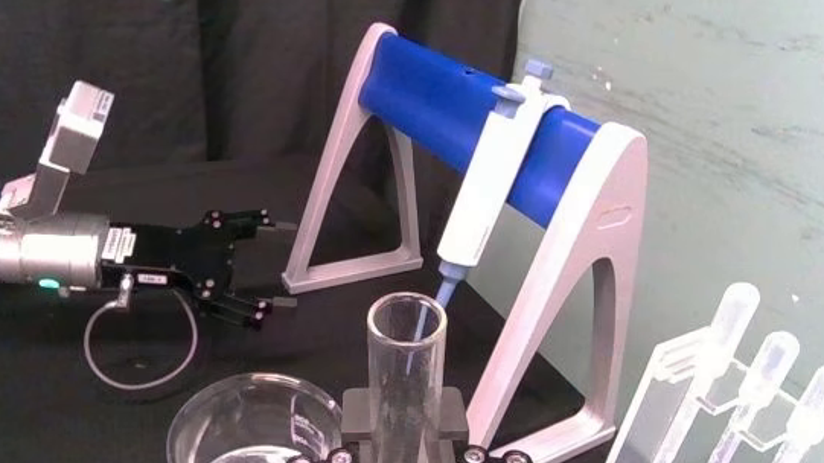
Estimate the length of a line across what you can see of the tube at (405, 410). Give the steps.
True size ≈ 1.6 cm
Edge pixels: (370, 410), (439, 410)
Size in the image = 439 - 370 = 69 px
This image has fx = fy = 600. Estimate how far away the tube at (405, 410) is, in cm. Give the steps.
Depth = focal length * true size / size in the image = 600 * 1.6 / 69 = 13.9 cm
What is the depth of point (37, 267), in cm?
43.0
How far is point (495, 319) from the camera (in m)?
0.63
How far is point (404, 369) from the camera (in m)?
0.13
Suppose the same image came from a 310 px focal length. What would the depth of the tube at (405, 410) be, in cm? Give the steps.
Depth = focal length * true size / size in the image = 310 * 1.6 / 69 = 7.2 cm
